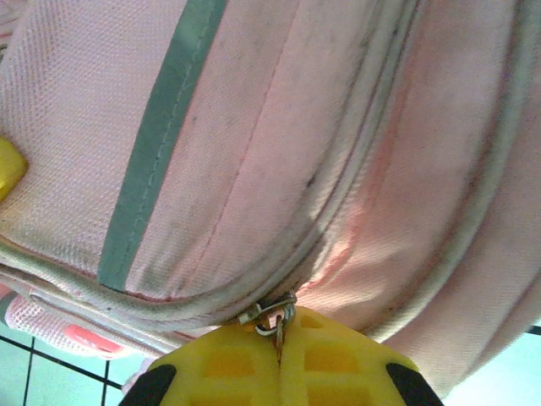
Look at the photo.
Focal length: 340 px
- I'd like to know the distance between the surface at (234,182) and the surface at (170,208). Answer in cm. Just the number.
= 2.3
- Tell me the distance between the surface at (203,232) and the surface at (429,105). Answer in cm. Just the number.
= 7.9
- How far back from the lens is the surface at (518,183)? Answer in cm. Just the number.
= 9.8
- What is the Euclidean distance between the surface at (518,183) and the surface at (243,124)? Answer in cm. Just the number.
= 8.4
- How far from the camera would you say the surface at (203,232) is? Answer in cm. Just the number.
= 10.5
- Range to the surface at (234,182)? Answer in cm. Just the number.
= 10.3
